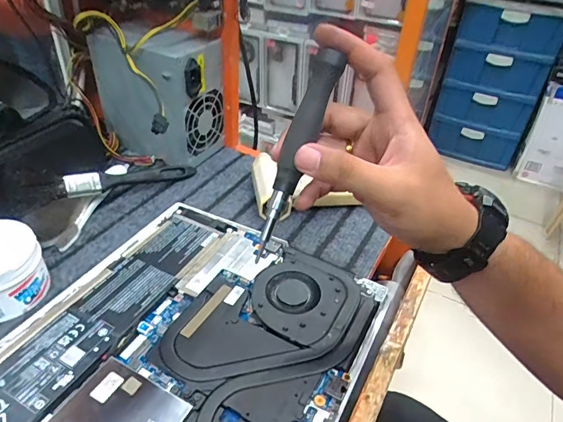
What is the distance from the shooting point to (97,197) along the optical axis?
481 millimetres

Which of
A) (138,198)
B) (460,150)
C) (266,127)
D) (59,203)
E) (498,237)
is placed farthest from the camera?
(460,150)

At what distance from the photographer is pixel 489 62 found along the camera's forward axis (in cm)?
181.6

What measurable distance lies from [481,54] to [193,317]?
1843 millimetres

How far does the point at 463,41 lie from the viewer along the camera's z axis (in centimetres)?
187.2

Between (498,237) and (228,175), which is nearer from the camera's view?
(498,237)

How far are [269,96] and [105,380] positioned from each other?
92.1cm

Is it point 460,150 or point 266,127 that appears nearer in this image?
point 266,127

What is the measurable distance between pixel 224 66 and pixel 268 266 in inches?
11.07

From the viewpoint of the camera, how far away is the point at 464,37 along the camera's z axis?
1865 mm

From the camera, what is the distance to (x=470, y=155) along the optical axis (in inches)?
85.23

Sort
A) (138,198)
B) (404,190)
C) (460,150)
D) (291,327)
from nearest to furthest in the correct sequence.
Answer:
(404,190)
(291,327)
(138,198)
(460,150)

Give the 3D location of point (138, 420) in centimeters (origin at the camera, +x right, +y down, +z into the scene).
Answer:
(-9.5, 14.0, 28.2)

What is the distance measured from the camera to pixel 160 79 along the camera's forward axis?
48.4 cm

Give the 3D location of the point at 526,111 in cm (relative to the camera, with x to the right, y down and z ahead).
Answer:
(115.5, -47.0, 199.9)

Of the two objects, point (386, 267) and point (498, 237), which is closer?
point (498, 237)

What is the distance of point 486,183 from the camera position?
2.227 meters

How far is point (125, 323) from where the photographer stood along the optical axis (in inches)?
13.57

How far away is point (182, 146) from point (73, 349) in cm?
28.9

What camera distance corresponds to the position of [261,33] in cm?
101.9

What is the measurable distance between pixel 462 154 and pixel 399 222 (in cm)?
211.9

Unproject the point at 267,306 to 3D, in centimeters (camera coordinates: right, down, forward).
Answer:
(-1.2, 8.1, 36.2)

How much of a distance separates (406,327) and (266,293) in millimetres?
133
